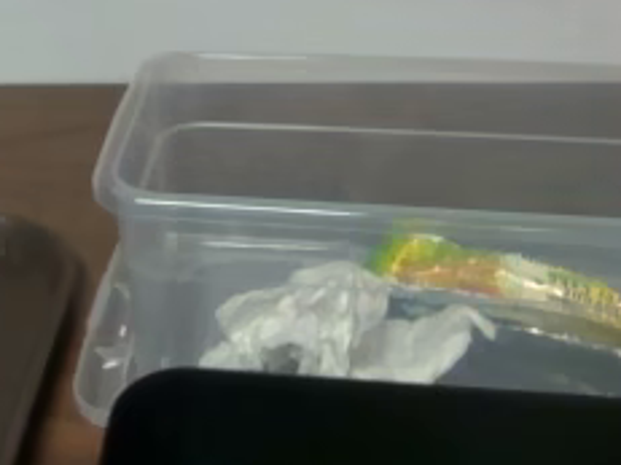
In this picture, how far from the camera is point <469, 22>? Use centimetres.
About 61.6 centimetres.
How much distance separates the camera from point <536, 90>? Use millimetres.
About 386 millimetres.
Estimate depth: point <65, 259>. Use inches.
About 15.8 inches.
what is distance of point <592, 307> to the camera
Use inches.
About 14.7 inches.
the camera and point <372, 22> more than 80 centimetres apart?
Nope.
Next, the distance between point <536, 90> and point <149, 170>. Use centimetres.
About 16.7 centimetres.
